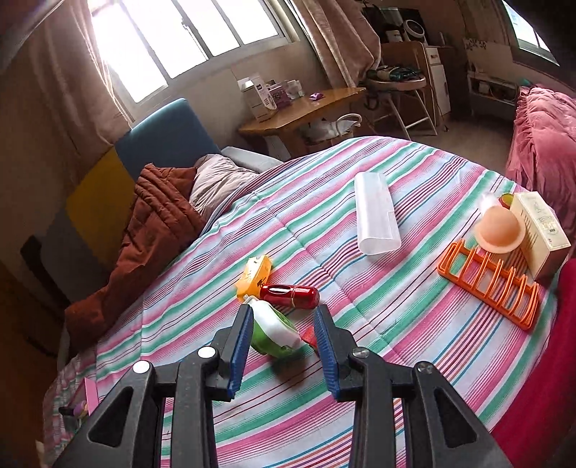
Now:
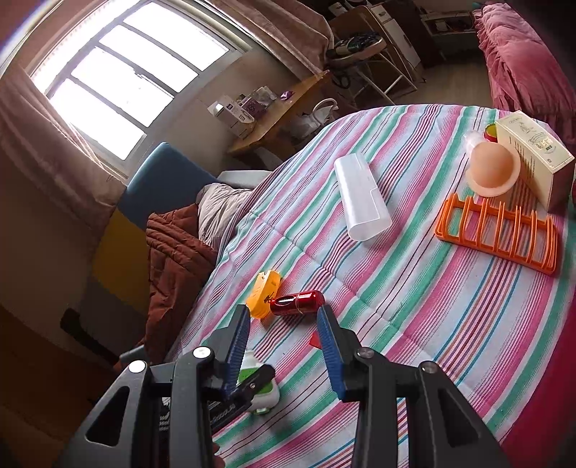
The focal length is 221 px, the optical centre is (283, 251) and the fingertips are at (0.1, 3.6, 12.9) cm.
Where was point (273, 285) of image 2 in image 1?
[266, 271]
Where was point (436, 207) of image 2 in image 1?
[442, 245]
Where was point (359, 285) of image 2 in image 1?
[357, 294]
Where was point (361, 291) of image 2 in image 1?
[358, 300]
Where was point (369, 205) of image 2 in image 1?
[384, 224]
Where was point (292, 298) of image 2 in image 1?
[287, 289]
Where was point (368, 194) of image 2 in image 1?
[384, 214]
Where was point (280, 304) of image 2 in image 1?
[274, 292]
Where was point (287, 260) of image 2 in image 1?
[285, 250]
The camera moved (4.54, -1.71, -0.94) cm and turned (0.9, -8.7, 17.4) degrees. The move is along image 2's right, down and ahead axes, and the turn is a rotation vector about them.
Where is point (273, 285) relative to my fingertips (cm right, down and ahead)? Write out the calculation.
Same point in image 1: (266, 271)
Lens distortion: small
With the camera's turn undone = (266, 271) rotated by (-0.9, 8.7, -17.4) degrees = (306, 274)
Shift in x = 306 - 273 = 33 px
Pixels from centre = 306 - 283 = 23 px
Depth = (focal length * move right - pixels from centre * move ahead) / shift = (221 * 4.54 - 23 * (-0.94)) / 33 = (1003.34 - (-21.62)) / 33 = 1024.96 / 33 = 31.1 cm
Right of the camera: about -1.3 cm
Down from the camera: about 4.9 cm
Offset = (right, down, depth) - fingertips = (-1.3, 4.9, 31.1) - (0.1, 3.6, 12.9) = (-1.4, 1.3, 18.2) cm
If I closed now, would that point be between the fingertips? no
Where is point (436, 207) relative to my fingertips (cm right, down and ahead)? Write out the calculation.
Same point in image 1: (442, 245)
Lens distortion: too large to triangulate
Depth: about 19.8 cm
Right of the camera: about 16.9 cm
Down from the camera: about -4.9 cm
Offset = (right, down, depth) - fingertips = (16.9, -4.9, 19.8) - (0.1, 3.6, 12.9) = (16.8, -8.5, 6.9) cm
If I closed now, would that point be between the fingertips? no
